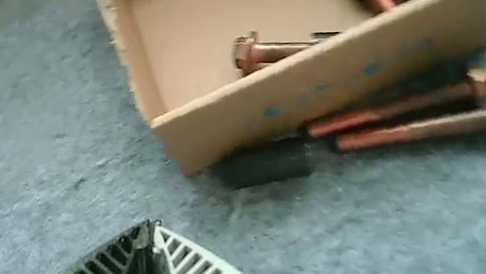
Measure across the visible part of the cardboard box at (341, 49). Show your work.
Actual size ≈ 15.7 cm
Edges: (118, 49), (474, 49)
Size in pixels = 474 − 118 = 356 px
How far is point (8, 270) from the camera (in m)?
0.234
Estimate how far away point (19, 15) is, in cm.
31.9
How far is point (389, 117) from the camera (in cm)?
19.4
